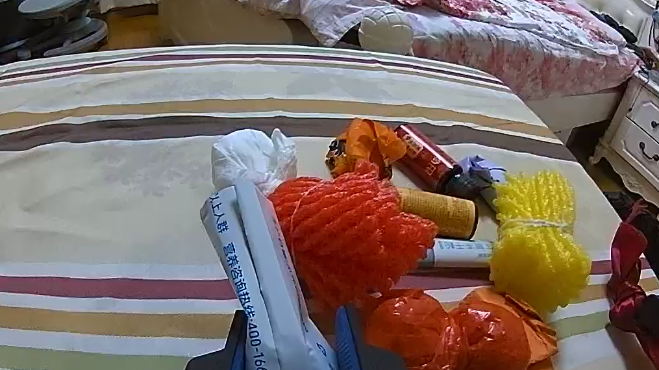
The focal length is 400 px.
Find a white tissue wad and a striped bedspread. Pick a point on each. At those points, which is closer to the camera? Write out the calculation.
White tissue wad: pixel (257, 158), depth: about 20.7 cm
Striped bedspread: pixel (12, 263), depth: about 17.8 cm
Comparison: 17.8 < 20.7
Closer to the camera: striped bedspread
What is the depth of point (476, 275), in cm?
20.3
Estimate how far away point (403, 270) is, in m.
0.155
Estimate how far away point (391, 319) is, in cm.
13.1
